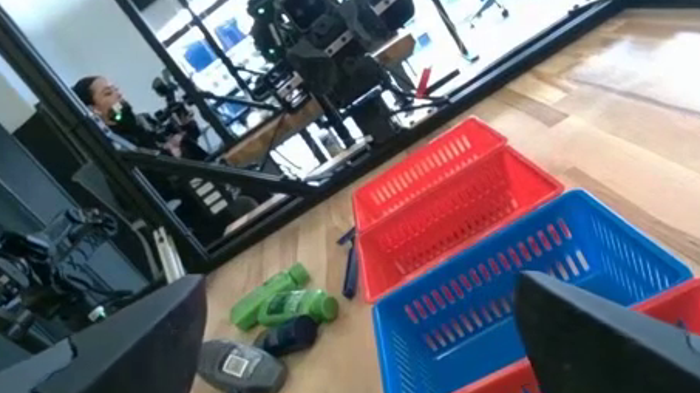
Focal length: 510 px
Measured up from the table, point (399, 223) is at 4.6 cm.
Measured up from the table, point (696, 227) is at 0.0 cm.
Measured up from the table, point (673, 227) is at 0.0 cm.
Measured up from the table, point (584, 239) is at 3.1 cm.
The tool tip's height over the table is 17.9 cm.
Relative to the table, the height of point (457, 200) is 3.7 cm.
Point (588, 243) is 2.9 cm above the table.
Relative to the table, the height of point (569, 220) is 4.5 cm.
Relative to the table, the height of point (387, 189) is 3.7 cm.
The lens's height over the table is 23.6 cm.
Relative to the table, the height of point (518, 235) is 5.1 cm.
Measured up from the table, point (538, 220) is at 5.3 cm.
